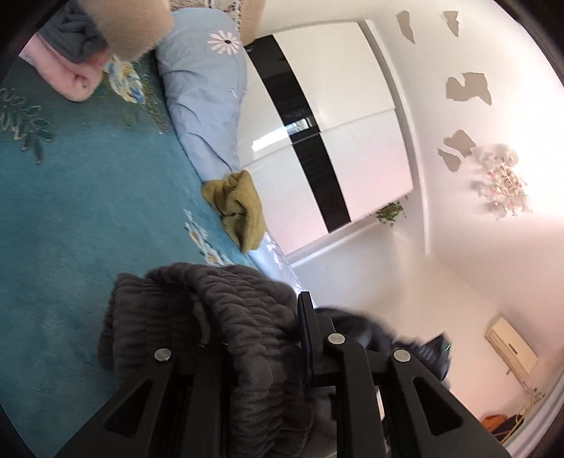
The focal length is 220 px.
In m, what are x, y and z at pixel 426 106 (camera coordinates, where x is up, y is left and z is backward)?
(1.377, -1.492, -1.503)

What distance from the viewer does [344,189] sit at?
6.819ft

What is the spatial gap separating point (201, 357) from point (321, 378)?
4.3 centimetres

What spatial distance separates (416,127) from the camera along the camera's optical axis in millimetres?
1802

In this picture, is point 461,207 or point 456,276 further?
point 456,276

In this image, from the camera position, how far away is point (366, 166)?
2002 mm

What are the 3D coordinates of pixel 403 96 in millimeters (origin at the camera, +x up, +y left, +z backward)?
(1563, -1321, -1641)

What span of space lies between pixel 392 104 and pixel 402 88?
0.26 metres

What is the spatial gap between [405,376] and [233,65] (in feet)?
3.05

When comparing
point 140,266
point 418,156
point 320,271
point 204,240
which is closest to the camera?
point 140,266

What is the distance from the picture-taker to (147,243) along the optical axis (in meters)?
0.22

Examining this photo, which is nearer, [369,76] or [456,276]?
[369,76]

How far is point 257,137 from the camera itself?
1.70m

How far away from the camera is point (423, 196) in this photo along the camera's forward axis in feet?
7.37

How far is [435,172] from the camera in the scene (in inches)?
75.16

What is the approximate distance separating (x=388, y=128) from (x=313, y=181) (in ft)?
3.41

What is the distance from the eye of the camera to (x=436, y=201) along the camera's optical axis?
82.76 inches

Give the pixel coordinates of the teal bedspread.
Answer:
[77,197]
